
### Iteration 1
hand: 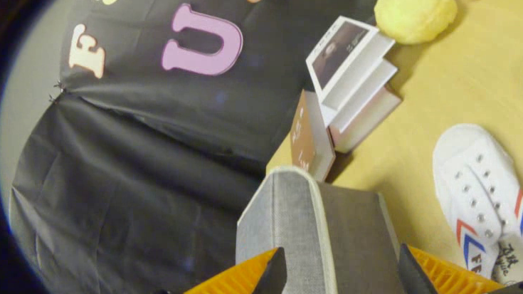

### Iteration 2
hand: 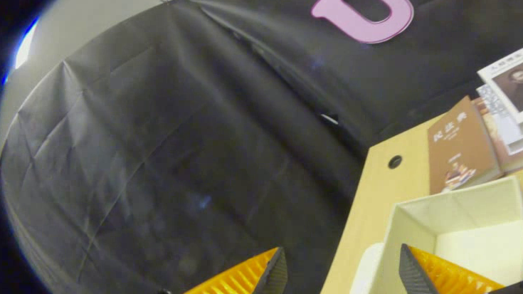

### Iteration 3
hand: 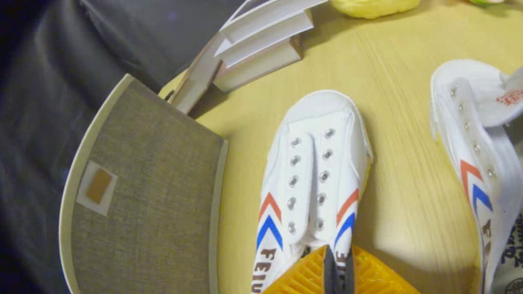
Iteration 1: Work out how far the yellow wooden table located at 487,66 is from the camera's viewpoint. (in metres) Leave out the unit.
0.180
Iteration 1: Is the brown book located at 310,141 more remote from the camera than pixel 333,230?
yes
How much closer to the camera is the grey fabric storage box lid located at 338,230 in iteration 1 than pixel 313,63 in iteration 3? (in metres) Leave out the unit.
0.086
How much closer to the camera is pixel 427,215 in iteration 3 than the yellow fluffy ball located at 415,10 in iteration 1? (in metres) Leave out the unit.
0.121
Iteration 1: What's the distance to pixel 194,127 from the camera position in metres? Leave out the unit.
0.998
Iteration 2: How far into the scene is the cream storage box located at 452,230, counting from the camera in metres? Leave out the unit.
0.275
